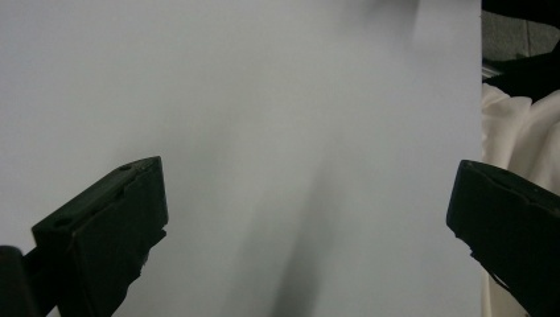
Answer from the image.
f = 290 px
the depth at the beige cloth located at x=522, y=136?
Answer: The beige cloth located at x=522, y=136 lies at roughly 24.0cm from the camera.
